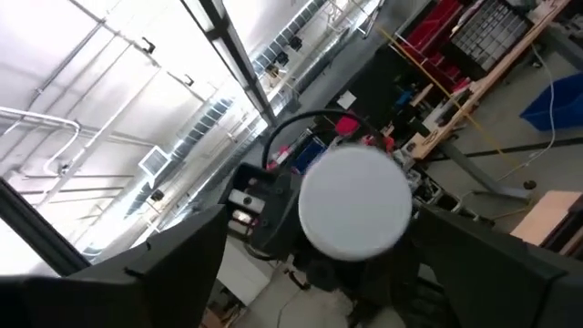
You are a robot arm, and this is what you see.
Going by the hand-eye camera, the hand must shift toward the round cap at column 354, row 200 up.
